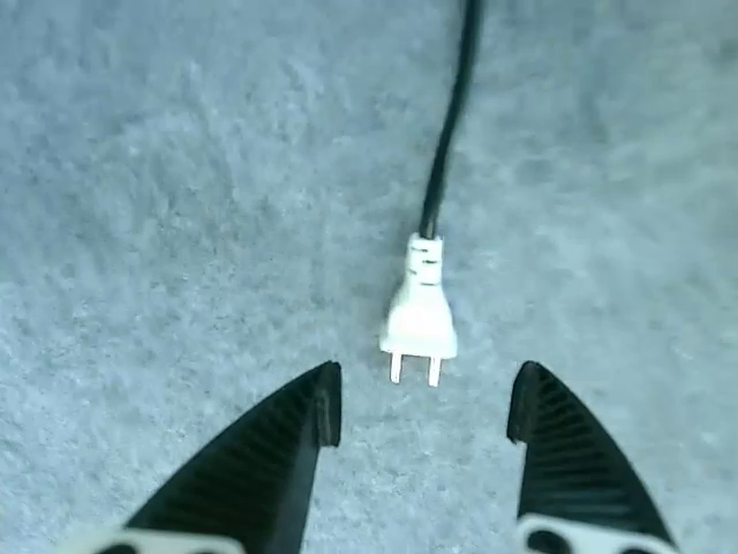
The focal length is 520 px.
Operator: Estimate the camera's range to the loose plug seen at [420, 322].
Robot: Roughly 6.7 inches from the viewpoint.
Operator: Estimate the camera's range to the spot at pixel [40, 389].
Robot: Roughly 7.7 inches from the viewpoint.
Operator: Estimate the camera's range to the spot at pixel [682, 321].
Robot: Roughly 6.7 inches from the viewpoint.
